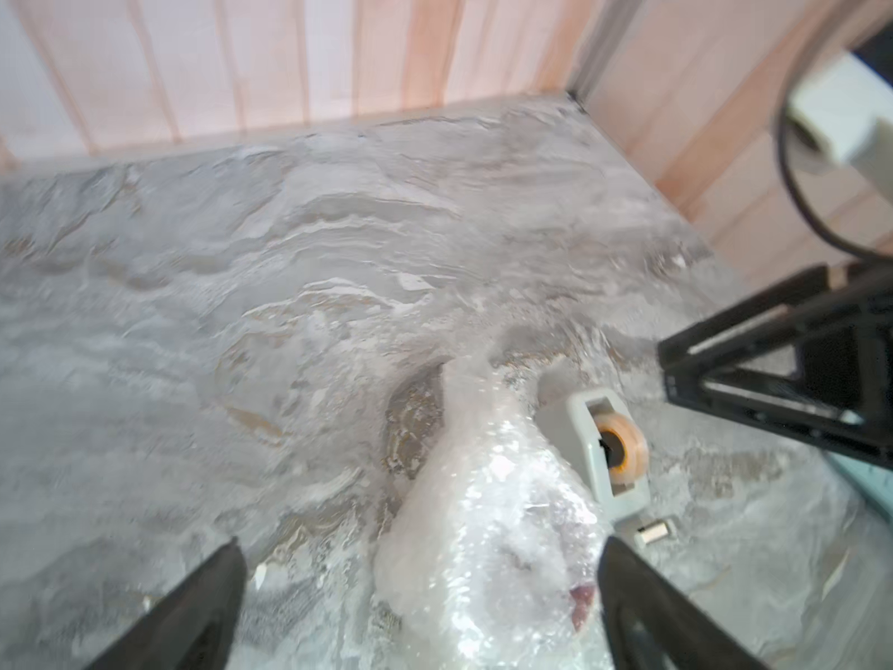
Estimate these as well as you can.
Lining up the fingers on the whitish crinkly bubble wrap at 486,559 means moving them 0.03 m right and 0.09 m down.
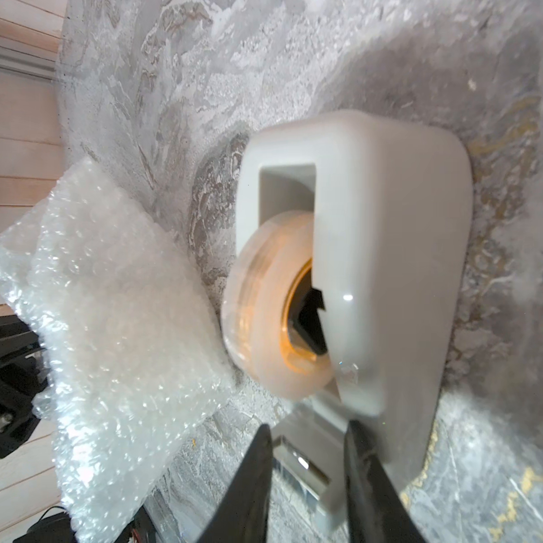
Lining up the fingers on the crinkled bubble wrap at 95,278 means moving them 0.12 m left and 0.01 m up.
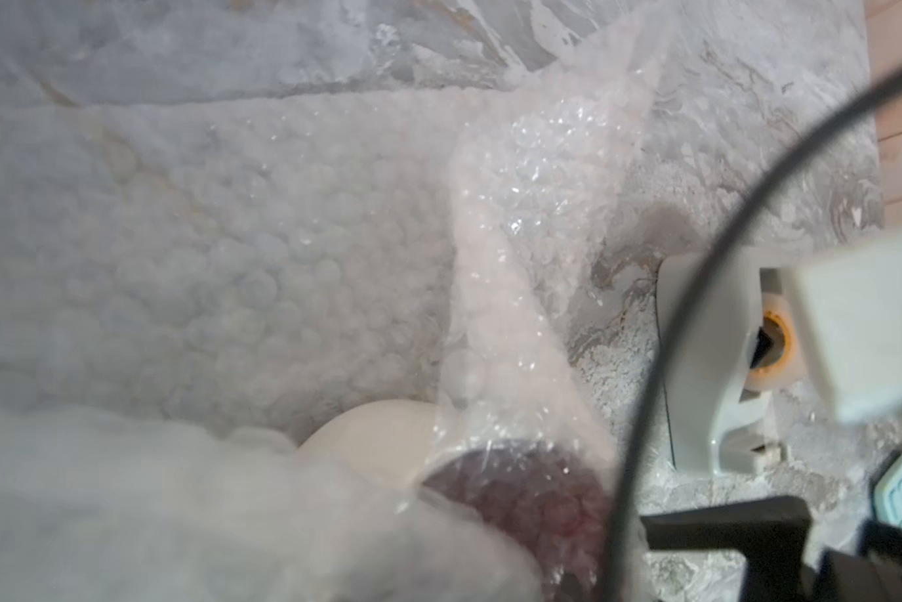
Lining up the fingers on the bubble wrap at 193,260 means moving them 0.10 m left and 0.05 m up.
